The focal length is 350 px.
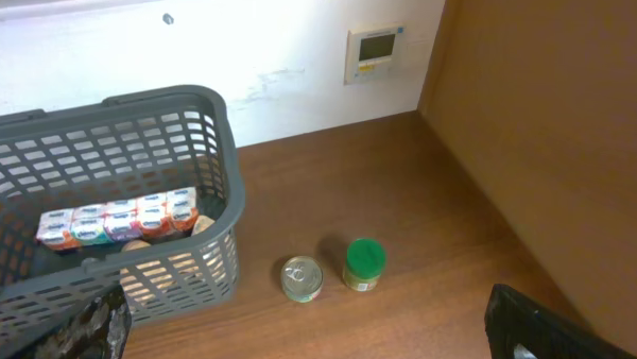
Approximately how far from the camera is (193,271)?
0.449 m

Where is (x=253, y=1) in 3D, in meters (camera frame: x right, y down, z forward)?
(-0.116, -0.316, 0.603)

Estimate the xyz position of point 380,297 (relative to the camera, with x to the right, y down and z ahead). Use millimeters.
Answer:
(111, 211, 619)

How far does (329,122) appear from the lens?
0.883 m

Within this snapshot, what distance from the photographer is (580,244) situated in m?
0.581

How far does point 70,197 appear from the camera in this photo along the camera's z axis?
0.617 m

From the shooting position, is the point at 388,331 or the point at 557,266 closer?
the point at 388,331

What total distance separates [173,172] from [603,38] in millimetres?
712

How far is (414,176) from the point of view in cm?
80.3

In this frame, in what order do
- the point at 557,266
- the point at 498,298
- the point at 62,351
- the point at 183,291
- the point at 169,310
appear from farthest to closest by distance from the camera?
the point at 557,266 > the point at 169,310 > the point at 183,291 > the point at 498,298 > the point at 62,351

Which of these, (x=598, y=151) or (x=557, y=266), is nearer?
(x=598, y=151)

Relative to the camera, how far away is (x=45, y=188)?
0.587 metres

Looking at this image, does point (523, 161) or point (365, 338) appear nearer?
point (365, 338)

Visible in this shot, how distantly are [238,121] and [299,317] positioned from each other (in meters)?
0.446

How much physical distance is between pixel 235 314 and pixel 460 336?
38.3cm

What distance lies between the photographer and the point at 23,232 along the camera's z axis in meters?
0.594

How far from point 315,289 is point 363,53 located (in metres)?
0.500

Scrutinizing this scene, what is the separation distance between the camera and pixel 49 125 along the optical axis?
505 mm

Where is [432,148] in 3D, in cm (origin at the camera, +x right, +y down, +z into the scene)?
(28.4, -7.8, 86.4)

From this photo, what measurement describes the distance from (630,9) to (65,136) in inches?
31.68

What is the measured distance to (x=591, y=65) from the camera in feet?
1.616

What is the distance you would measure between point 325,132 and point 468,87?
347 millimetres

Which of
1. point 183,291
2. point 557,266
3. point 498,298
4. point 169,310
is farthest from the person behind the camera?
point 557,266
